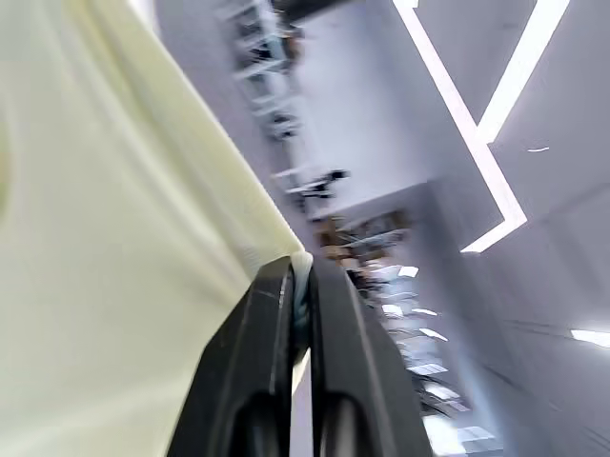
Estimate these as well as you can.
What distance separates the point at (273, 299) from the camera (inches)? 2.7 in
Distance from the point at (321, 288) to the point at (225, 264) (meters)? 0.047 m
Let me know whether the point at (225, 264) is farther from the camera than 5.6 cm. Yes
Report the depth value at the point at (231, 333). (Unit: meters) 0.063 m
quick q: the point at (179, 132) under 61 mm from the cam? No
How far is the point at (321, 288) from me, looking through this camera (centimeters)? 7.2 cm
